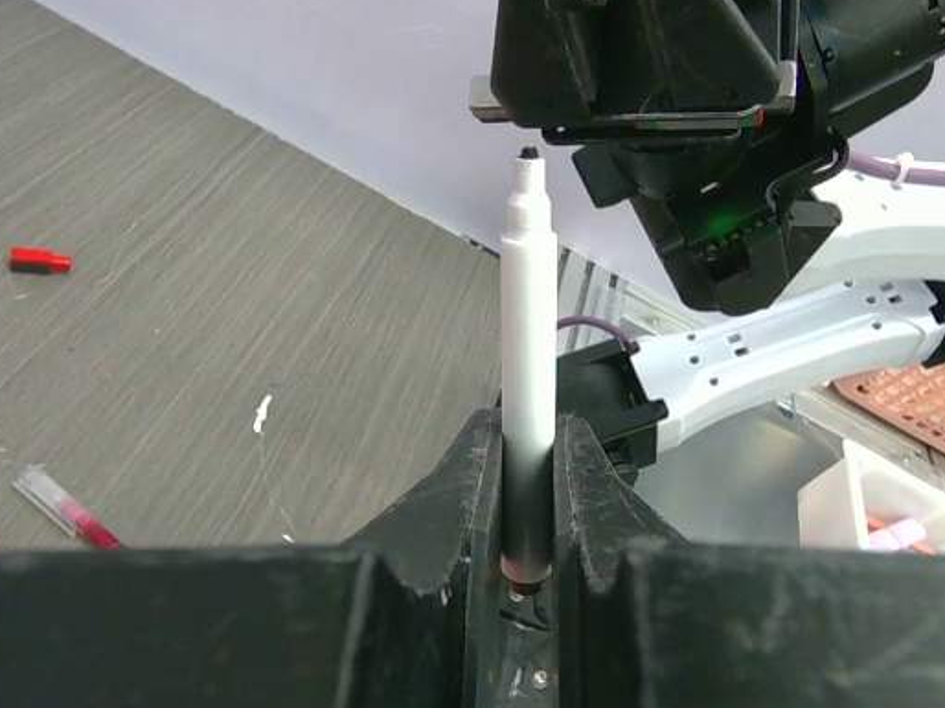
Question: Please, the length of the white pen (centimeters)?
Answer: 7.3

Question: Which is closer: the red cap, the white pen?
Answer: white pen

